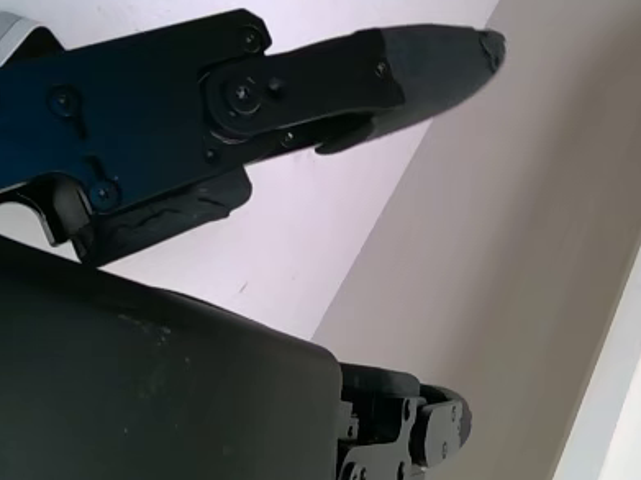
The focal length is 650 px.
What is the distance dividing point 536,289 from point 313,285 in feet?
0.94

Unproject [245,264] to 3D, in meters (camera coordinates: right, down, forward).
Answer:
(-0.062, 0.019, 0.526)

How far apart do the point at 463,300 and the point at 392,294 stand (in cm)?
8.5

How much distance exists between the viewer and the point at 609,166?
838 millimetres

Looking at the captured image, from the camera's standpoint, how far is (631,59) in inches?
34.83

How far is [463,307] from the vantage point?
0.80m

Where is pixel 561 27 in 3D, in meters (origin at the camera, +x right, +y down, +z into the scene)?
(0.345, -0.306, 0.917)

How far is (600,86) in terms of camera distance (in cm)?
87.7

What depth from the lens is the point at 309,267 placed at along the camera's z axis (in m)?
0.66

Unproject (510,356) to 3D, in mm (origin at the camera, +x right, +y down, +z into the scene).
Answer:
(219, 133, 768)

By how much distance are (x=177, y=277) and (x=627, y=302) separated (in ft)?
1.47

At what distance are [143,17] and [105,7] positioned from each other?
0.03 meters

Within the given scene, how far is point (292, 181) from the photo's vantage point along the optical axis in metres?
0.54

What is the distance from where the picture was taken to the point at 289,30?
434mm

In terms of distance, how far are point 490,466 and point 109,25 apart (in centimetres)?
63.4

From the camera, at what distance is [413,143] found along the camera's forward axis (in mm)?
794

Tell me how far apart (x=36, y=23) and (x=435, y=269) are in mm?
639

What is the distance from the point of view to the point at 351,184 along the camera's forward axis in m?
0.67
